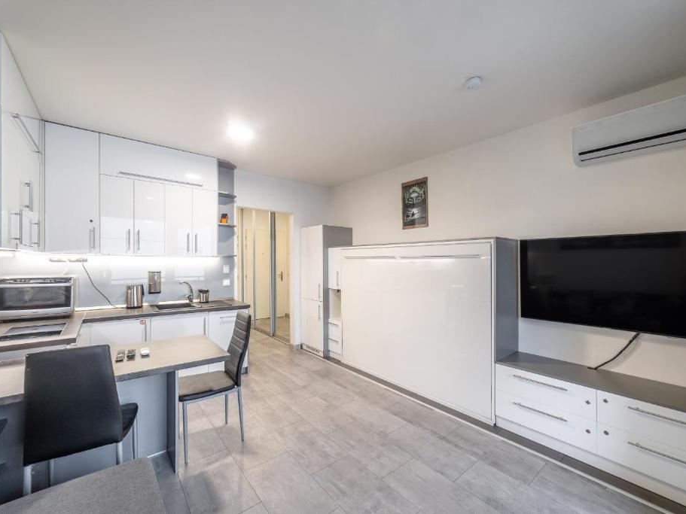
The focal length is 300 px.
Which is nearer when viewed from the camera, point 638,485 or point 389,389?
point 638,485

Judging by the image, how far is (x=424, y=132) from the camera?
300 centimetres

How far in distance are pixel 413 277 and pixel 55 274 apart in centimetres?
372

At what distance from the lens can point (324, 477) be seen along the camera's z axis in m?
2.07

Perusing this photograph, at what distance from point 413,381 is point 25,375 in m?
2.95

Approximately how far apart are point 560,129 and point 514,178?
532 millimetres

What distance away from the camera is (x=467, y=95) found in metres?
2.32

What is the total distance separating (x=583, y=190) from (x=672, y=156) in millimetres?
545

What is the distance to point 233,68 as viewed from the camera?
2.08 metres

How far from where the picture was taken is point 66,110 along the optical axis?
276 cm

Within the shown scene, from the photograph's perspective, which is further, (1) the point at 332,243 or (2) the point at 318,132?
(1) the point at 332,243

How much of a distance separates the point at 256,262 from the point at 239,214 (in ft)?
3.77

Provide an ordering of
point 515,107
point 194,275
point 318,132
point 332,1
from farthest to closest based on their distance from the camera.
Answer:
point 194,275, point 318,132, point 515,107, point 332,1

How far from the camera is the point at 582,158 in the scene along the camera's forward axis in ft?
7.71

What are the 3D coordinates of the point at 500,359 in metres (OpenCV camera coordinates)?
(1.38, 0.89, 2.57)

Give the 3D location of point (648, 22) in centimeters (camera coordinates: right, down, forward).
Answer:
(164, -126, 154)

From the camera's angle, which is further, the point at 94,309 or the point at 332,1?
the point at 94,309

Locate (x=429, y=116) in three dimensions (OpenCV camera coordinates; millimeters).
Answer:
(781, -1258, 2666)

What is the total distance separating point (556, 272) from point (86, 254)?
4546 millimetres

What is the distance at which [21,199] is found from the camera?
2145 mm

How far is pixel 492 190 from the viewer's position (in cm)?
308

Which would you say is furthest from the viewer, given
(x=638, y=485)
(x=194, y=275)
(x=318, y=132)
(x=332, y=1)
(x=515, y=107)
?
(x=194, y=275)

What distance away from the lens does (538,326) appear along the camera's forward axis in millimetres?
2682
